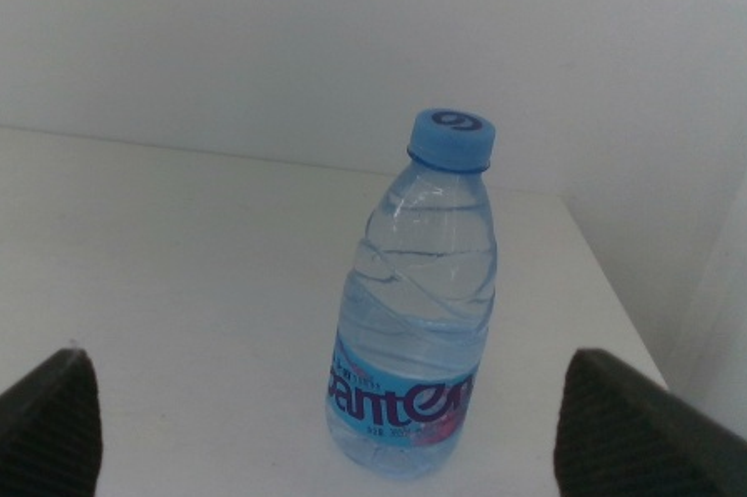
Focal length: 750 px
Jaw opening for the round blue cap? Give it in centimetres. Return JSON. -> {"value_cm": 3.0}
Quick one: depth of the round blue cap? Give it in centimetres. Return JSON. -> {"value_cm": 28.1}
